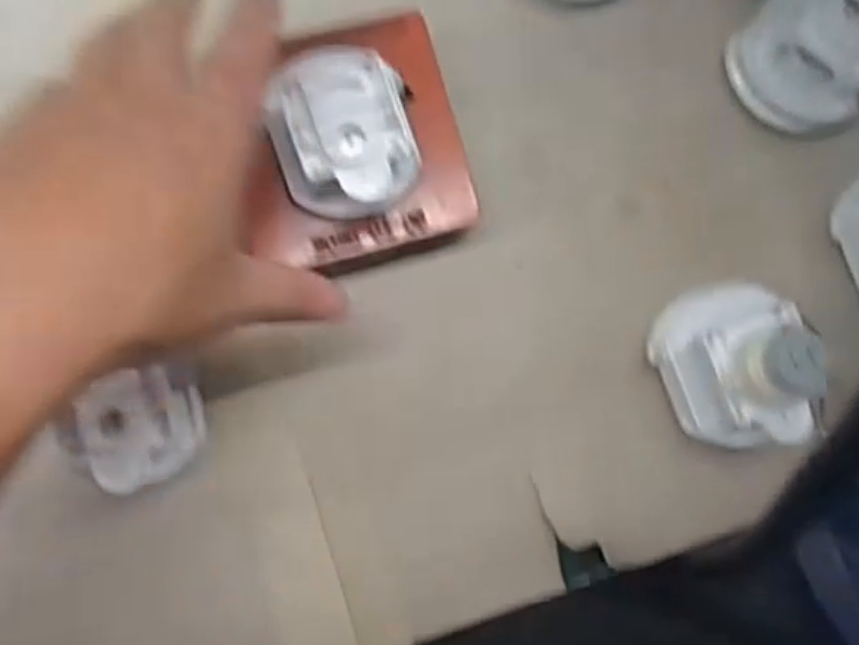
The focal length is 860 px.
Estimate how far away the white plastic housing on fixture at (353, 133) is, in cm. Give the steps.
Opposite edges: (343, 45), (343, 222)
Physical size: about 7.3 cm
Size in the image = 222 - 45 = 177 px
Depth = focal length * physical size / size in the image = 860 * 7.3 / 177 = 35.5 cm
